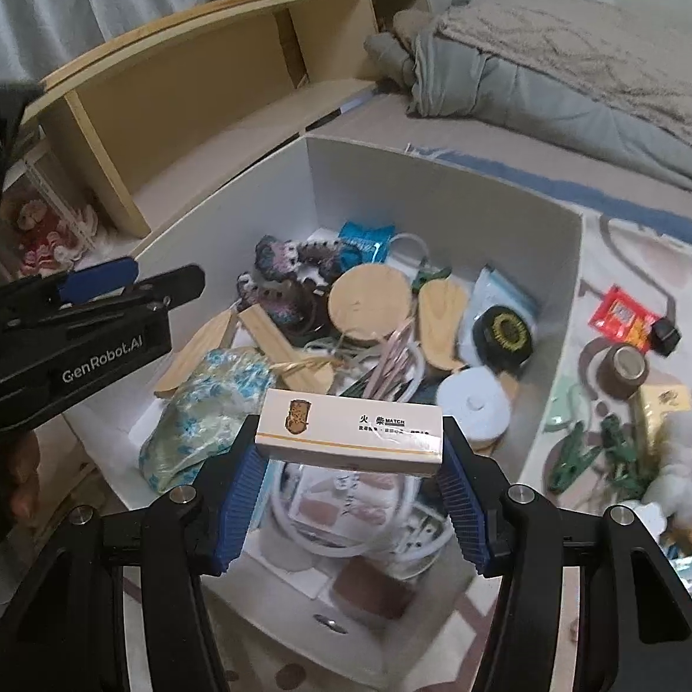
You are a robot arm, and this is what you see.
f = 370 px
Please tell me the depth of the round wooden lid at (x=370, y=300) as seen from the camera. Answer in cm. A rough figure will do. Around 28 cm.
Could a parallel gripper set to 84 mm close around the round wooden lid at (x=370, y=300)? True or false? True.
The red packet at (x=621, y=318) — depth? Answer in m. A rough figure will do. Around 0.27 m.
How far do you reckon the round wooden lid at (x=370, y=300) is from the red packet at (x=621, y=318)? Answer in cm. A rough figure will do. Around 24 cm.
